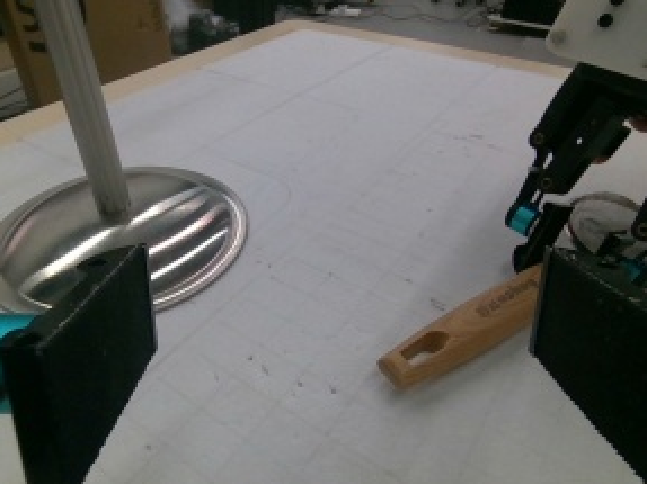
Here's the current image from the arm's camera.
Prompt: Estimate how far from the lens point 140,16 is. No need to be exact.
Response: 176 centimetres

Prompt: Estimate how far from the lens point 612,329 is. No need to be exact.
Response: 8 centimetres

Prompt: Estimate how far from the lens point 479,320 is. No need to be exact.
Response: 21 centimetres

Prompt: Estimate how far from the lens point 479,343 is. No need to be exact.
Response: 21 centimetres

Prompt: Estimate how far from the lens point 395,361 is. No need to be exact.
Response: 20 centimetres

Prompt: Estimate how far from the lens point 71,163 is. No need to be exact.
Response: 35 centimetres

